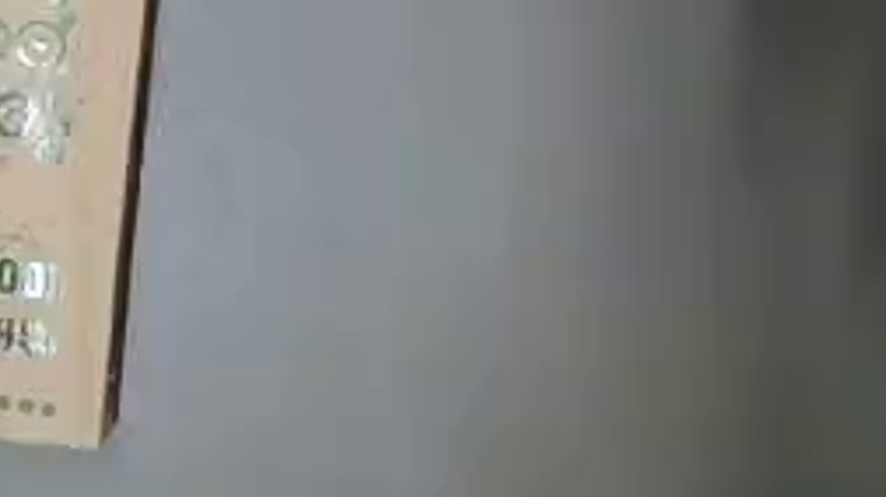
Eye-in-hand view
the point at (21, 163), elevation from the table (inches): 0.6
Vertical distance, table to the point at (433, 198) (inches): 0.0
